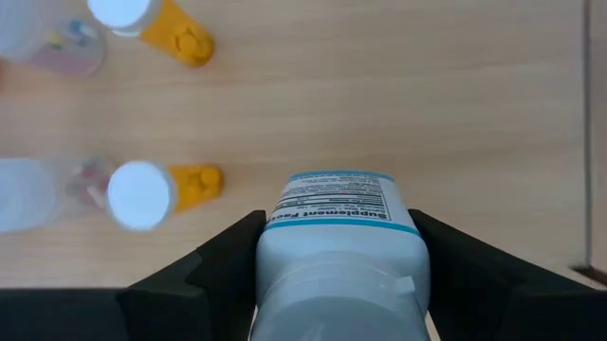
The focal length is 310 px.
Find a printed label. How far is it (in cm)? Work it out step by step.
Location: (342, 197)
Opposite edges: (280, 199), (400, 200)
Size in pixels = √((400 − 280)² + (200 − 199)²) = 120 px
Real size ≈ 4.0 cm
Distance from the camera = focal length × real size ÷ size in pixels = 310 × 4.0 ÷ 120 = 10.3 cm
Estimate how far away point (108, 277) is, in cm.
18.8
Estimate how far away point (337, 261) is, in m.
0.071
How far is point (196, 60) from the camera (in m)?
0.165
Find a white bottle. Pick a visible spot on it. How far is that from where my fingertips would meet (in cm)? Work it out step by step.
Where the fingertips would meet: at (334, 226), depth ≈ 11.0 cm
White bottle: at (344, 260), depth ≈ 7.1 cm
Forward = object depth − fingertip depth = 7.1 − 11.0 = -3.9 cm
Right of the fingertips ≈ -0.1 cm
Down from the fingertips ≈ 0.1 cm
Straight-line distance = √(forward² + right² + down²) = √((-3.9)² + (-0.1)² + 0.1²) = 3.9 cm
